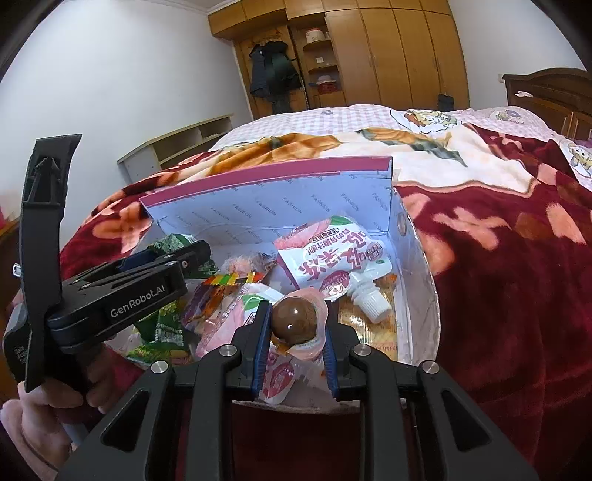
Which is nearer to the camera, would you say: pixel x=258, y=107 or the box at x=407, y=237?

The box at x=407, y=237 is in front.

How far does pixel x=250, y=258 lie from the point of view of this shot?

About 0.184 m.

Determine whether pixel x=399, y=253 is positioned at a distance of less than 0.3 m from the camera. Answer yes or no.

Yes.

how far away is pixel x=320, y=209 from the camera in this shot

Pixel x=320, y=209 sits about 0.208 m away.

